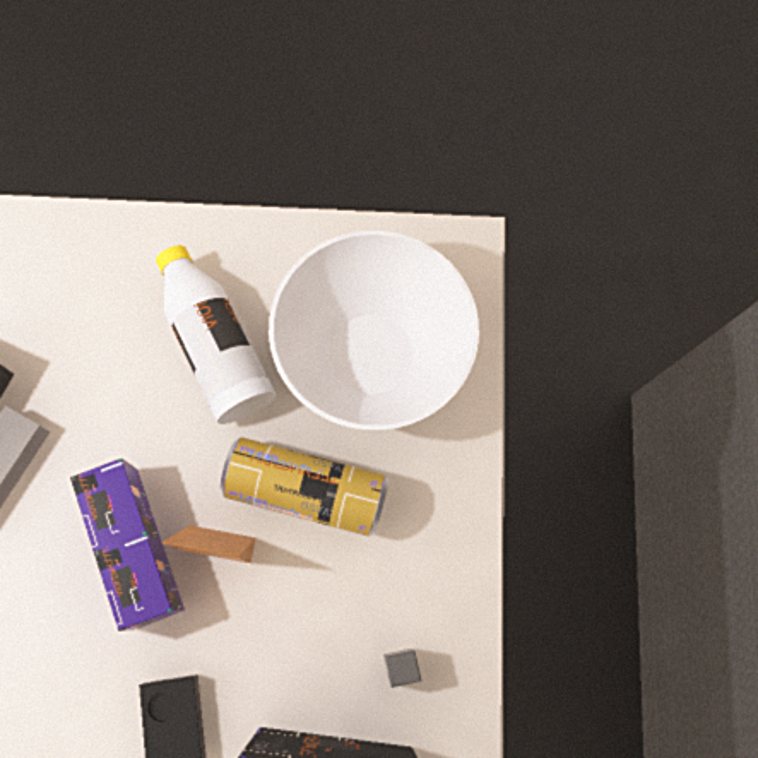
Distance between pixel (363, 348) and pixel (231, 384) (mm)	132
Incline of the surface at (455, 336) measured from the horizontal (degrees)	61
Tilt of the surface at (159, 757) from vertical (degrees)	90
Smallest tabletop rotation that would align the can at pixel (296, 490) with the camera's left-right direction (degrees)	14
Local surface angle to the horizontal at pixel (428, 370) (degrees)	52
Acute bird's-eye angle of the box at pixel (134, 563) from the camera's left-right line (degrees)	68
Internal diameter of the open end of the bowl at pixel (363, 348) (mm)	165
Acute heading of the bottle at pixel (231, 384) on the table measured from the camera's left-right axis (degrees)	62
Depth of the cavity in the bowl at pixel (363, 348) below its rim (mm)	73
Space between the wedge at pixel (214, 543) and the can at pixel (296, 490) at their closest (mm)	29
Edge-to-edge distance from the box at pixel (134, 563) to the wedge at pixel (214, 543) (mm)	15
